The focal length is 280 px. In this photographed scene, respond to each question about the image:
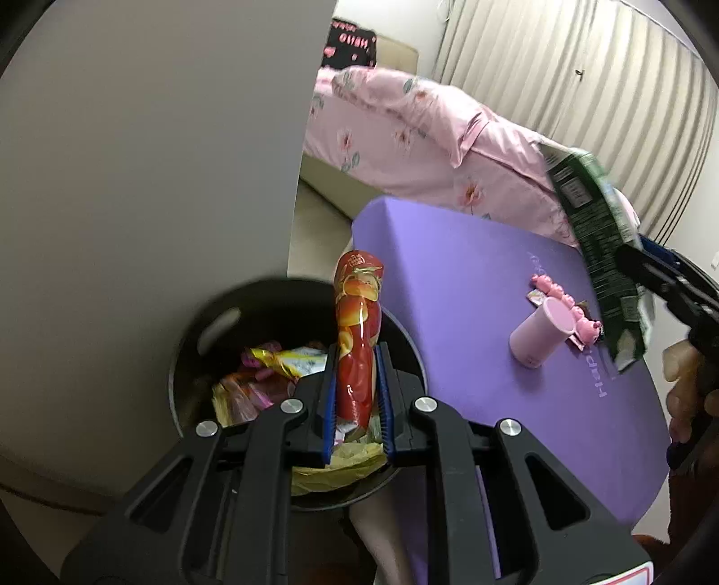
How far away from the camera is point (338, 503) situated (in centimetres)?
14.1

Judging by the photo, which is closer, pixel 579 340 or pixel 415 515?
pixel 415 515

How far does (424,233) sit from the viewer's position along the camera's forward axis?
0.392m

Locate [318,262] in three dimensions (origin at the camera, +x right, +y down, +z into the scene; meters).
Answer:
(-0.144, -0.098, 1.045)

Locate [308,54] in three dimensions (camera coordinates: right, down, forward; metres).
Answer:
(-0.031, -0.152, 0.130)

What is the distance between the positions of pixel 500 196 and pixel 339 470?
2.536ft

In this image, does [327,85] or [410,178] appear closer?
[410,178]

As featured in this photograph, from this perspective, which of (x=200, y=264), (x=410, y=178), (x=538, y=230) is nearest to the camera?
(x=200, y=264)

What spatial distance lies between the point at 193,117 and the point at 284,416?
15.9 centimetres

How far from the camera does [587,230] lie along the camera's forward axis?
0.125 m

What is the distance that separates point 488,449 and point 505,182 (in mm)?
790

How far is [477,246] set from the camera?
40.2 cm

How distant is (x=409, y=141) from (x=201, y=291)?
86.5 centimetres

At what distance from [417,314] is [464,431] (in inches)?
8.62

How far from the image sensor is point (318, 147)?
1.214m

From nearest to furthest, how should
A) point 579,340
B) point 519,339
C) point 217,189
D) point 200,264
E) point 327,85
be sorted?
point 217,189 → point 200,264 → point 519,339 → point 579,340 → point 327,85

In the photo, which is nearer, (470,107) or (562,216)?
(562,216)

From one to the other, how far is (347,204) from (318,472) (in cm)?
115.8

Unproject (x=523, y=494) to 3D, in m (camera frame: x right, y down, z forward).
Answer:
(0.038, 0.047, 0.041)

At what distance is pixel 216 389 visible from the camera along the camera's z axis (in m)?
0.243

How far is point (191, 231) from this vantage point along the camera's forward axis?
0.554 ft

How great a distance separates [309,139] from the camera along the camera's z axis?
1.246 m

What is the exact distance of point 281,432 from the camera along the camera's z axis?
0.065 m
